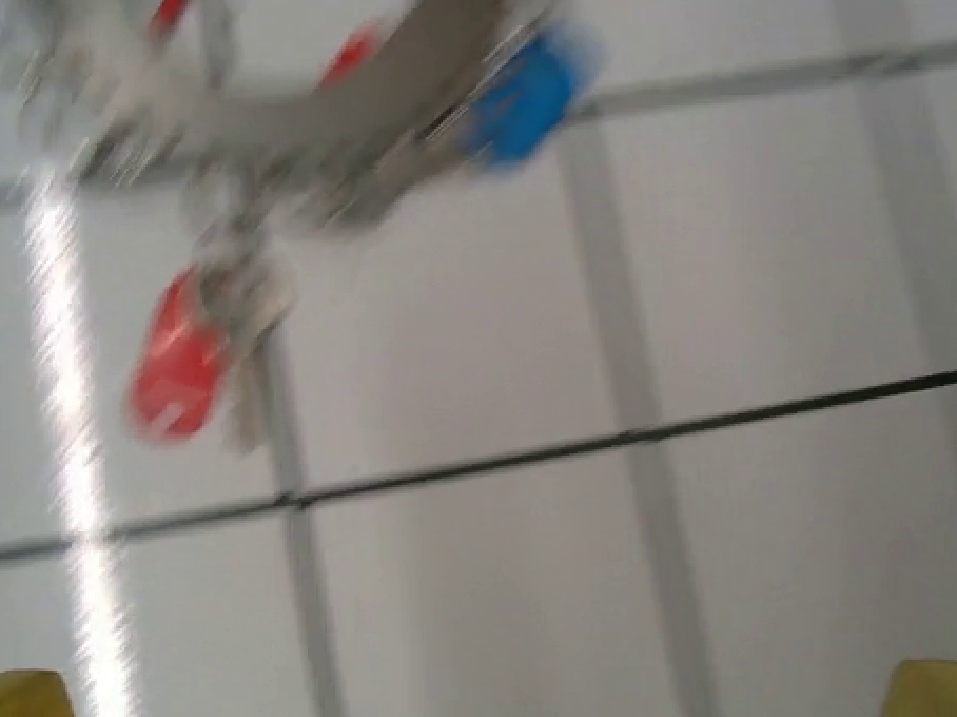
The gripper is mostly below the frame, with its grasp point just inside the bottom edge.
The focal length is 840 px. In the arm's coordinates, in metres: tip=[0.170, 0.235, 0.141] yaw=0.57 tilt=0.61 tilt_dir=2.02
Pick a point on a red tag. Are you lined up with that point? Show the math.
Red tag: pixel (176, 365)
Spot straight below the gripper: (434, 600)
Offset right in the image ≈ -0.072 m
Offset up in the image ≈ 0.066 m
Image right, in the arm's axes = (cos(yaw), sin(yaw)) = (cos(0.57), sin(0.57)) = (0.842, 0.540)
Image up, in the arm's axes = (-sin(yaw), cos(yaw)) = (-0.540, 0.842)
Move = offset right · image right + offset up · image up = -0.072 · (0.842, 0.540) + 0.066 · (-0.540, 0.842) = (-0.096, 0.017) m
New position = tip + move = (0.170, 0.235) + (-0.096, 0.017) = (0.074, 0.252) m
Length of the move = √((-0.096)² + 0.017²) = 0.097 m
Lined up (within 0.02 m)? 0.097 ≥ 0.02, so no
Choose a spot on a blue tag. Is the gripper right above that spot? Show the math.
Blue tag: pixel (523, 95)
Spot straight below the gripper: (434, 600)
Offset right in the image ≈ 0.028 m
Offset up in the image ≈ 0.145 m
Image right, in the arm's axes = (cos(yaw), sin(yaw)) = (cos(0.57), sin(0.57)) = (0.842, 0.540)
Image up, in the arm's axes = (-sin(yaw), cos(yaw)) = (-0.540, 0.842)
Move = offset right · image right + offset up · image up = 0.028 · (0.842, 0.540) + 0.145 · (-0.540, 0.842) = (-0.055, 0.137) m
New position = tip + move = (0.170, 0.235) + (-0.055, 0.137) = (0.115, 0.372) m
Length of the move = √((-0.055)² + 0.137²) = 0.148 m
Lined up (within 0.02 m)? 0.148 ≥ 0.02, so no
